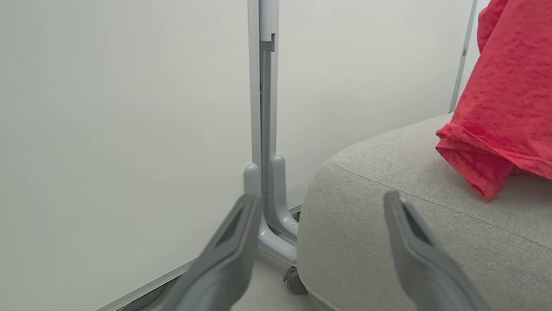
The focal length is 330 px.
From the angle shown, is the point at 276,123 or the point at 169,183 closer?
the point at 169,183

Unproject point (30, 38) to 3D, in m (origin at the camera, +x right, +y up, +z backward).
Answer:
(-0.280, 0.134, -0.423)

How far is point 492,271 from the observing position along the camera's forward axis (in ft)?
0.943

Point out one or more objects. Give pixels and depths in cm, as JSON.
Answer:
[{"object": "red garment", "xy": [545, 148], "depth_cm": 29.3}, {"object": "wall panel", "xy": [72, 114], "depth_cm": 47.1}]

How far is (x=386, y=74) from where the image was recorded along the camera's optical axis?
3.144 feet

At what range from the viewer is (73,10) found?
444 mm

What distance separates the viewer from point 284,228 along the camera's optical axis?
2.566ft

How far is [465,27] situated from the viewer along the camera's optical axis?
3.950 ft

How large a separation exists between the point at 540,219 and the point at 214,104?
20.65 inches

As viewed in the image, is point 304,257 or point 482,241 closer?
point 482,241

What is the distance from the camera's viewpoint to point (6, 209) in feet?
1.460

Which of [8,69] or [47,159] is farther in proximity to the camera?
[47,159]

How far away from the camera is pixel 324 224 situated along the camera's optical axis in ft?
1.536

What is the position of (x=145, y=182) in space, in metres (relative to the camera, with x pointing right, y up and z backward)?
(-0.207, -0.044, -0.564)

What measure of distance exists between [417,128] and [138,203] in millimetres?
488

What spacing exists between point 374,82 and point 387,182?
593mm

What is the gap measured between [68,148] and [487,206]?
20.89 inches

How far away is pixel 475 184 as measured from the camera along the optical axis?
0.329 meters
